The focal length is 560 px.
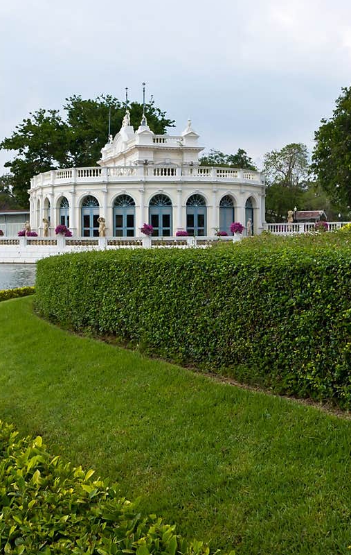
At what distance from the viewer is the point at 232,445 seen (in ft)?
15.4

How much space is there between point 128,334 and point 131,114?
50.0 metres

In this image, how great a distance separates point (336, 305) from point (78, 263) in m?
5.34

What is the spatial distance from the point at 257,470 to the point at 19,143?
48.2 metres

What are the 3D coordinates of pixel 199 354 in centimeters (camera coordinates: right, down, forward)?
(27, 87, 653)

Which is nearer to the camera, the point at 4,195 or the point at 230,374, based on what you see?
the point at 230,374

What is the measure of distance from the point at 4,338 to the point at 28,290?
286 inches

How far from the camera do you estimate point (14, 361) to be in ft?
27.2

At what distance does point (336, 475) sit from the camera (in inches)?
161

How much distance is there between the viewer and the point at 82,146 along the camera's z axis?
52.6m

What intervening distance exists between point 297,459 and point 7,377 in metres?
4.57

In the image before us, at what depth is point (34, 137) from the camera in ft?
159

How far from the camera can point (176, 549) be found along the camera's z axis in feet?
9.62

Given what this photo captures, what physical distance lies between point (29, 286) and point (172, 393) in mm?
13328

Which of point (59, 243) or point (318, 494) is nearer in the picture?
point (318, 494)

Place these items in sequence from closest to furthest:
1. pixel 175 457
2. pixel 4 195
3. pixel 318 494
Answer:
pixel 318 494, pixel 175 457, pixel 4 195

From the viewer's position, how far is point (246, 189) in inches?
1560

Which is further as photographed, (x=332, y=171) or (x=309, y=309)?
(x=332, y=171)

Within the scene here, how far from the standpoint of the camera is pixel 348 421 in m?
4.70

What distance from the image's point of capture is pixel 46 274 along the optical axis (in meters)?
11.3

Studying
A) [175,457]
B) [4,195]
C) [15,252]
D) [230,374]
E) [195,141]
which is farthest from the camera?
[4,195]

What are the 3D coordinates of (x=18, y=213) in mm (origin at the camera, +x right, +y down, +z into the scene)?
(-14395, -5895, 50917)

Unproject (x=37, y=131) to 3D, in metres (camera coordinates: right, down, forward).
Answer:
(-12.25, -12.90, 48.68)
